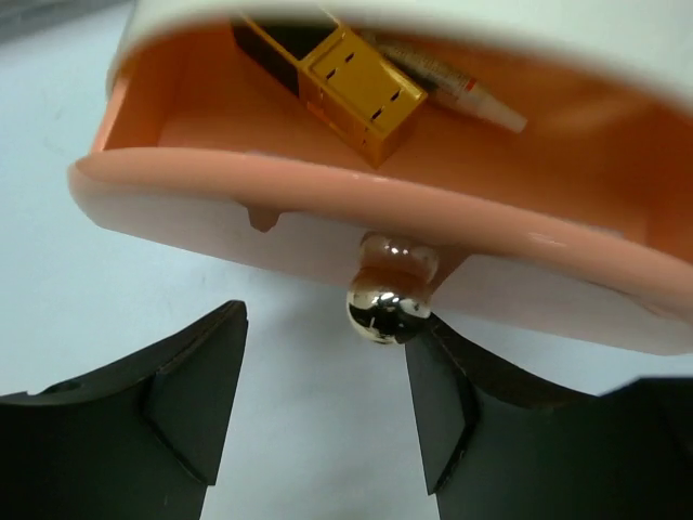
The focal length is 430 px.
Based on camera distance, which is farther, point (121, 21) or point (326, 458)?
point (121, 21)

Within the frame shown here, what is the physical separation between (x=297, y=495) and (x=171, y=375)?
0.255m

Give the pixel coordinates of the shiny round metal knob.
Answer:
(388, 303)

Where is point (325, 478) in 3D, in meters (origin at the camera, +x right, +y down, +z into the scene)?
(-0.009, 0.152, 0.301)

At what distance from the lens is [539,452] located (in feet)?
0.172

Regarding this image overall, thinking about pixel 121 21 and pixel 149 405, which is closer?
pixel 149 405

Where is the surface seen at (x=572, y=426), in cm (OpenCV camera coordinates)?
(2.5, 1.7, 4.5)

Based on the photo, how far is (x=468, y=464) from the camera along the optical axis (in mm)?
74

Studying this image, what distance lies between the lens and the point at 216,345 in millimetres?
116

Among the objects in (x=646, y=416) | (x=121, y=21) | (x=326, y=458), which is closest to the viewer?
(x=646, y=416)

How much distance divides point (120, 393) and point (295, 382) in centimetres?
25.2

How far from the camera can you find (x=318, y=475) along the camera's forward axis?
11.86 inches

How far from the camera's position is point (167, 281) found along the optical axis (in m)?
0.325

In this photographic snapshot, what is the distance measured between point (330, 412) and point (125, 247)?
0.663 feet

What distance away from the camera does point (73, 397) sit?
0.068 m

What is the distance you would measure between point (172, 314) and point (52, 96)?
21.5 centimetres

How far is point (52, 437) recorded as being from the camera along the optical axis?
0.170 ft

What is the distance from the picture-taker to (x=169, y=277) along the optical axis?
1.067 ft
